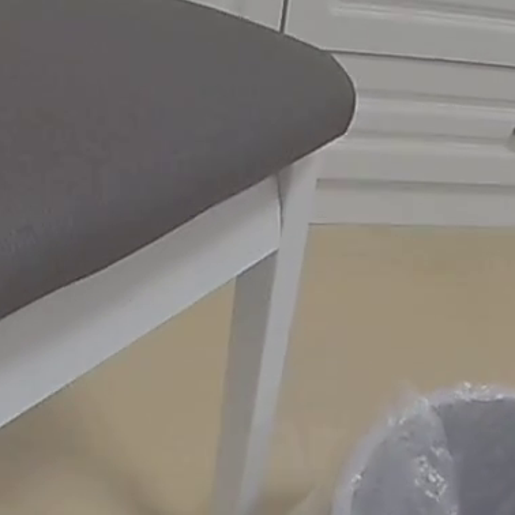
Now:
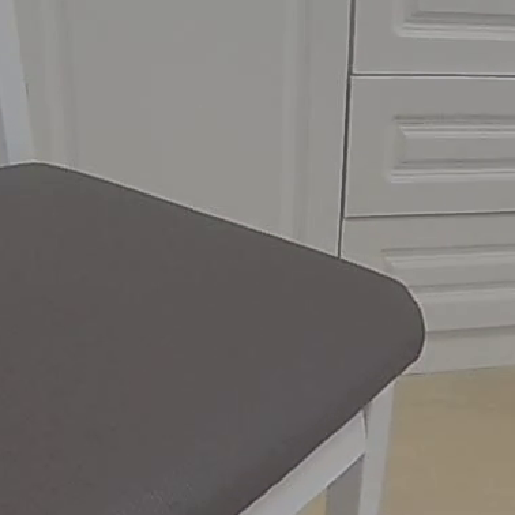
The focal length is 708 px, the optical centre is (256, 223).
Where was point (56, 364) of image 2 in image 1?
out of view
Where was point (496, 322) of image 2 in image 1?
[431, 177]
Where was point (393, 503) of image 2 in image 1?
[309, 348]
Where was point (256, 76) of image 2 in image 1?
out of view
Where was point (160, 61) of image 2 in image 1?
out of view
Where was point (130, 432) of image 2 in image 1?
out of view
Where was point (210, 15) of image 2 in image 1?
out of view
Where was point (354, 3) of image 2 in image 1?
out of view
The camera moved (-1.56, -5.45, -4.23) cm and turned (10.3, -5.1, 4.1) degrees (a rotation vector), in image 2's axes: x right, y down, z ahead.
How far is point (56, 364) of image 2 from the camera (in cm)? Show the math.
Same point in image 1: out of view, so can't triangulate
Depth ~ 29.2 cm
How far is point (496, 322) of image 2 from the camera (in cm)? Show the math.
Same point in image 1: (431, 177)
Lens distortion: too large to triangulate
Depth ~ 99.1 cm
